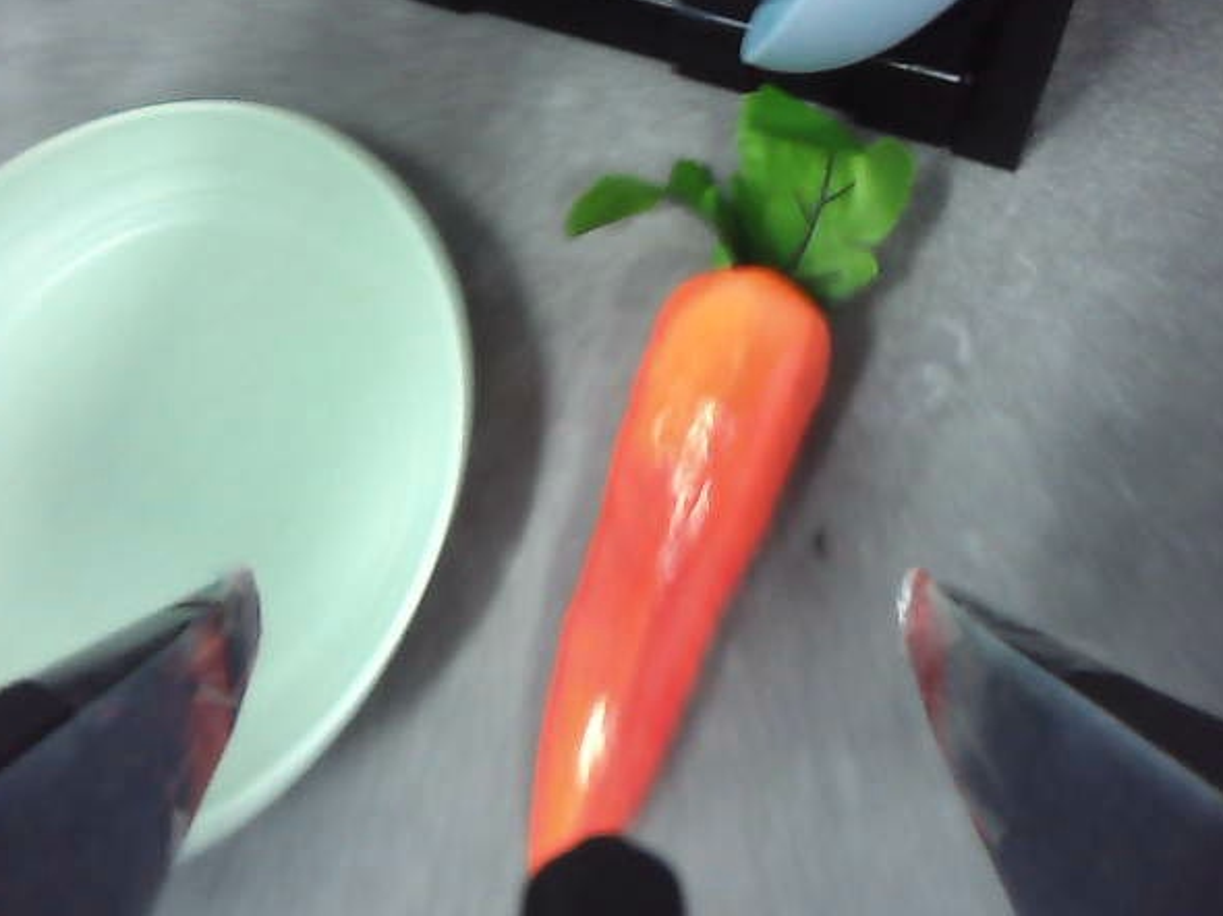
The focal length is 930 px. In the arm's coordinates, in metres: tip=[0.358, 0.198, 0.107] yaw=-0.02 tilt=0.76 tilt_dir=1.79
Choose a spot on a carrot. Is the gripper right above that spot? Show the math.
Carrot: pixel (687, 544)
Going straight down, the gripper lands at: (654, 653)
Offset right in the picture ≈ 0.008 m
Offset up in the picture ≈ 0.022 m
Picture right, in the arm's axes = (cos(yaw), sin(yaw)) = (cos(-0.02), sin(-0.02)) = (1.000, -0.020)
Picture up, in the arm's axes = (-sin(yaw), cos(yaw)) = (0.020, 1.000)
Move = offset right · picture right + offset up · picture up = 0.008 · (1.000, -0.020) + 0.022 · (0.020, 1.000) = (0.008, 0.022) m
Target = tip + move = (0.358, 0.198) + (0.008, 0.022) = (0.366, 0.220) m
Length of the move = √(0.008² + 0.022²) = 0.023 m
Lined up (within 0.02 m)? 0.023 ≥ 0.02, so no
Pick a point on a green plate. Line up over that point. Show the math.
Green plate: pixel (158, 440)
Going straight down, the gripper lands at: (654, 653)
Offset right in the picture ≈ -0.143 m
Offset up in the picture ≈ 0.063 m
Picture right, in the arm's axes = (cos(yaw), sin(yaw)) = (cos(-0.02), sin(-0.02)) = (1.000, -0.020)
Picture up, in the arm's axes = (-sin(yaw), cos(yaw)) = (0.020, 1.000)
Move = offset right · picture right + offset up · picture up = -0.143 · (1.000, -0.020) + 0.063 · (0.020, 1.000) = (-0.142, 0.066) m
Target = tip + move = (0.358, 0.198) + (-0.142, 0.066) = (0.216, 0.264) m
Length of the move = √((-0.142)² + 0.066²) = 0.157 m
Lined up to begin with (within 0.02 m)? 0.157 ≥ 0.02, so no
